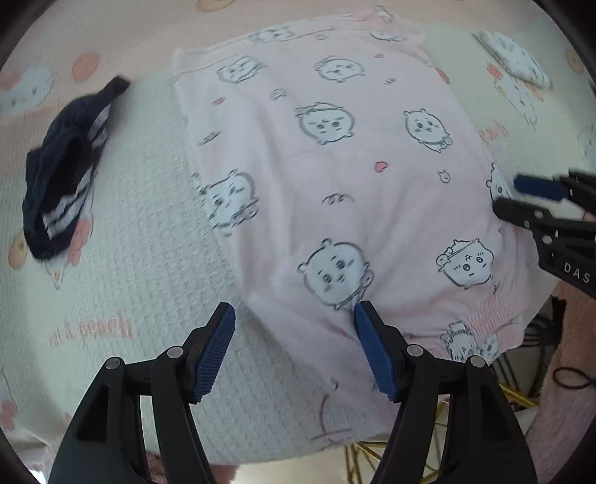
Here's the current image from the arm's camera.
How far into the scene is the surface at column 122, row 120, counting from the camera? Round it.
17 centimeters
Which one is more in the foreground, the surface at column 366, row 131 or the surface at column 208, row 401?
The surface at column 208, row 401
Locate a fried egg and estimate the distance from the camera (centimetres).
Not in frame
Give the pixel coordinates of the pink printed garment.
column 336, row 178
